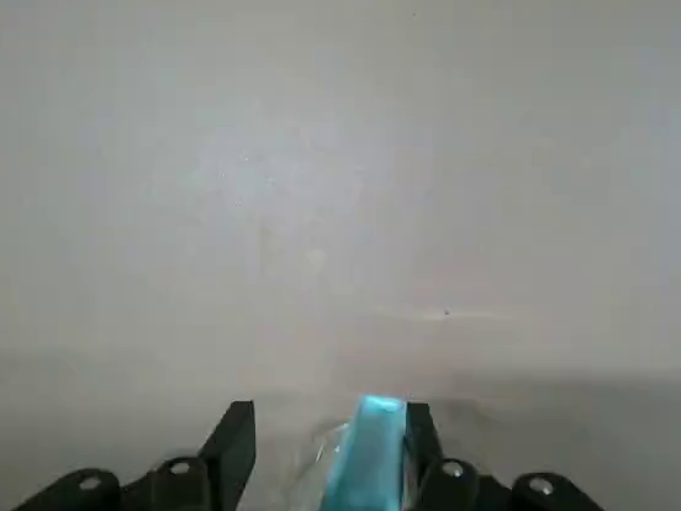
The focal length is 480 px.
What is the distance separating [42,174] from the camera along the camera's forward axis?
296 mm

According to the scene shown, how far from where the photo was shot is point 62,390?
28.6cm

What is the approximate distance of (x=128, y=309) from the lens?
0.283m

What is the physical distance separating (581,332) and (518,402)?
5.0 cm

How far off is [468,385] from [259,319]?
0.120m

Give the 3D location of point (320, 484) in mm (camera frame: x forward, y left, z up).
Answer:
(260, 11, -127)

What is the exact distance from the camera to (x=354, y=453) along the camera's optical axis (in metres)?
0.146

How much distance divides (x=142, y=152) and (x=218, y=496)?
0.745 ft

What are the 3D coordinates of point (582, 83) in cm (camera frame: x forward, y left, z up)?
(25.2, -12.9, 9.1)

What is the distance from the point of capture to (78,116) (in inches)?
11.59

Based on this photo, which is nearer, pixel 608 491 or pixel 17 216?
pixel 608 491

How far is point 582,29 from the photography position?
0.253 metres

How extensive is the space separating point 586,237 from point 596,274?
0.066ft

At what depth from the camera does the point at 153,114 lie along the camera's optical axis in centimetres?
28.7

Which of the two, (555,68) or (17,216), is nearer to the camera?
(555,68)

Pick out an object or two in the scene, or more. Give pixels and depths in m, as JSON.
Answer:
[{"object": "cap", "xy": [364, 483], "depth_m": 0.132}]

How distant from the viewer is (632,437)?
0.782 feet

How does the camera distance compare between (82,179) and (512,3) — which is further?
(82,179)
